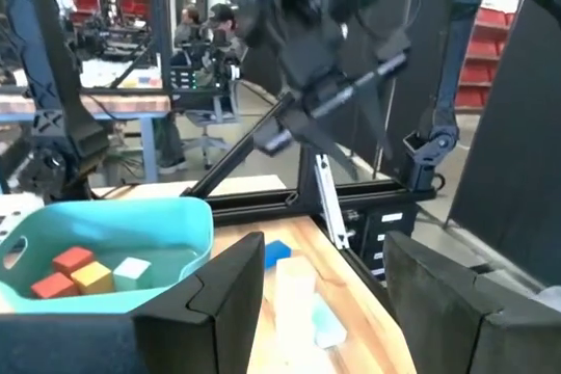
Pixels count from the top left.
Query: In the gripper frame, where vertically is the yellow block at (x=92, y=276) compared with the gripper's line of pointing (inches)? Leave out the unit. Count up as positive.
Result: -6.3
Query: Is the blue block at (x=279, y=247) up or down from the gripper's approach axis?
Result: down
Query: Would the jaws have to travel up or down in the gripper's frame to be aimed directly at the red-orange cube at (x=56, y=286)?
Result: down
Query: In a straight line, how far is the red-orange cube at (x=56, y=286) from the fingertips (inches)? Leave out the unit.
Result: 14.4
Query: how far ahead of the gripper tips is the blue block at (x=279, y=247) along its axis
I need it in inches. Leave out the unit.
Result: 12.9
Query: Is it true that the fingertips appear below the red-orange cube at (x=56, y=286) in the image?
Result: no
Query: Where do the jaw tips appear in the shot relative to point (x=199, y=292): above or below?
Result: above
